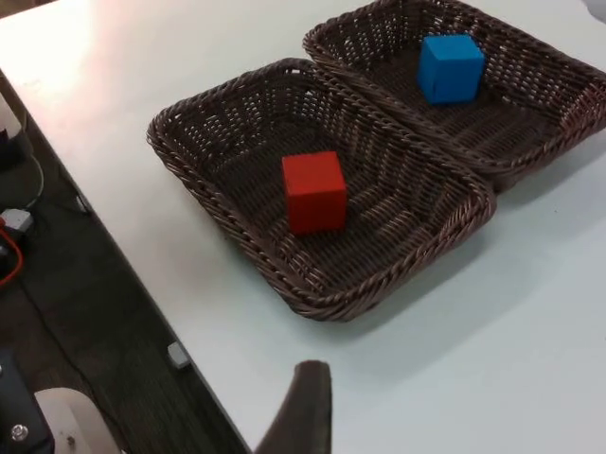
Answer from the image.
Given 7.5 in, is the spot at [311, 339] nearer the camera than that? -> No
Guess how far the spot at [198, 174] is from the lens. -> Approximately 19.6 in
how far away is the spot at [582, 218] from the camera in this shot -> Approximately 20.7 in
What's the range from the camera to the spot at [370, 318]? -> Approximately 18.1 in
